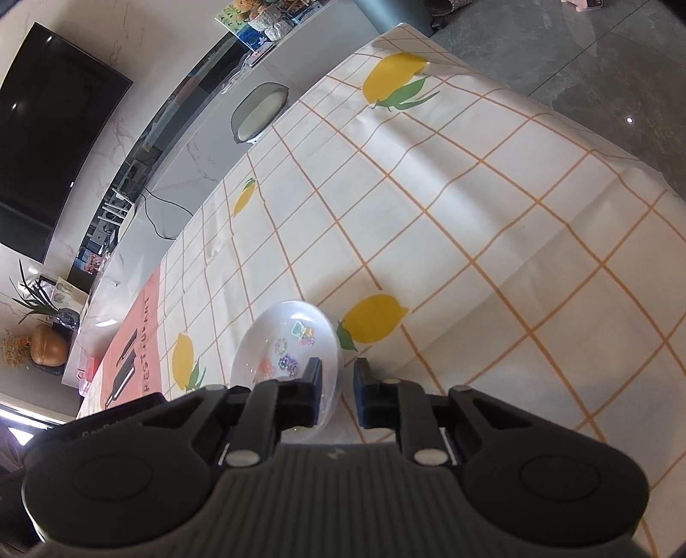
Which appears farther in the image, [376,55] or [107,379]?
[107,379]

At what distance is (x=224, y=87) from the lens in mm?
1168

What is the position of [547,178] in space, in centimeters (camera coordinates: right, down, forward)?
(10.9, -5.7, 13.4)

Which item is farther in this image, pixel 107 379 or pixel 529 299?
pixel 107 379

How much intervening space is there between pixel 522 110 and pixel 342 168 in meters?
0.142

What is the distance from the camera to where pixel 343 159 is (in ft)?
0.796

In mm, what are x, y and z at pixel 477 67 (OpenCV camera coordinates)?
(411, -650, 714)

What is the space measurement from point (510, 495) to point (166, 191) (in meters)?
1.504

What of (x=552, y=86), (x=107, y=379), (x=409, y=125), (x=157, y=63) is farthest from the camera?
(x=157, y=63)

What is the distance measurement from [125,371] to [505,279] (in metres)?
0.479

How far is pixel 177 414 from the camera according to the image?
0.233 ft

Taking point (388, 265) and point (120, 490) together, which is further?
point (388, 265)

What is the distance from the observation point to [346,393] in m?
0.163

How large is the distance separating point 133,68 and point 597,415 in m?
1.678

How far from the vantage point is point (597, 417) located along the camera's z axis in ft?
0.290

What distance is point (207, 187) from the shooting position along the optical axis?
4.287 ft

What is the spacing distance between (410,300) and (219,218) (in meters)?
0.267

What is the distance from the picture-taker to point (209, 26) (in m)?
0.967

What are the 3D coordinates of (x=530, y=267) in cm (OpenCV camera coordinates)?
(8.8, -1.0, 12.8)

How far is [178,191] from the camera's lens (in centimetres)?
126.2

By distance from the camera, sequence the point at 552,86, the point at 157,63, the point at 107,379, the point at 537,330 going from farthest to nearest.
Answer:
1. the point at 157,63
2. the point at 552,86
3. the point at 107,379
4. the point at 537,330

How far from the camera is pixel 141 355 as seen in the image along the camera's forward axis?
361mm

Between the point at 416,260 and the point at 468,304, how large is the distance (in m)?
0.040
